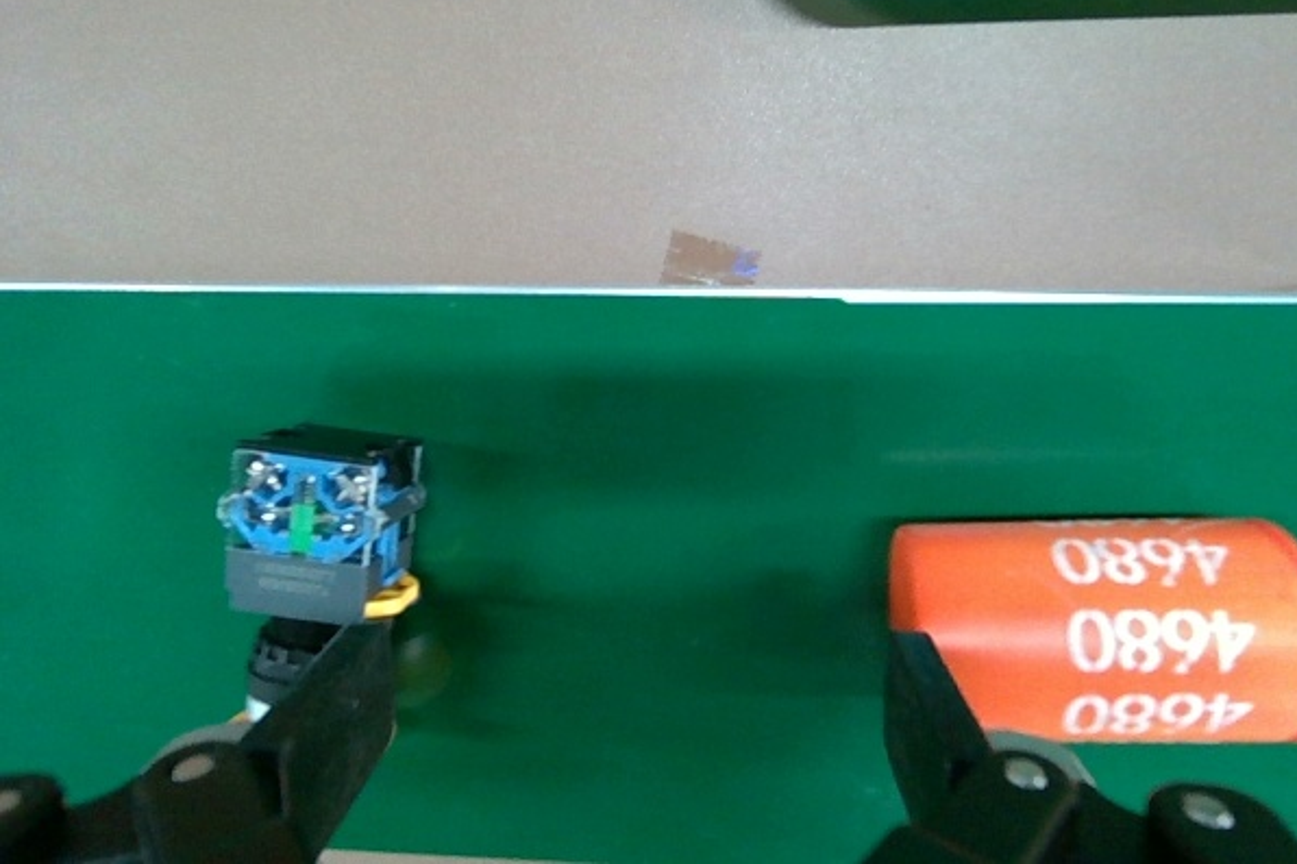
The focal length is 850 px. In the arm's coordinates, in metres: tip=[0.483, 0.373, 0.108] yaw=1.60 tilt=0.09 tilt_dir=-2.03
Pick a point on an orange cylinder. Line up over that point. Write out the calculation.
Orange cylinder: pixel (1104, 627)
Spot straight below the gripper: (671, 573)
Offset right in the picture ~ 0.091 m
Offset up in the picture ~ 0.001 m
Picture right, in the arm's axes = (cos(yaw), sin(yaw)) = (cos(1.60), sin(1.60)) = (-0.029, 1.000)
Picture up, in the arm's axes = (-sin(yaw), cos(yaw)) = (-1.000, -0.029)
Move = offset right * picture right + offset up * picture up = 0.091 * (-0.029, 1.000) + 0.001 * (-1.000, -0.029) = (-0.004, 0.091) m
New position = tip + move = (0.483, 0.373) + (-0.004, 0.091) = (0.479, 0.464) m
Length of the move = sqrt((-0.004)**2 + 0.091**2) = 0.091 m
Lined up already (within 0.02 m)? 0.091 >= 0.02, so no
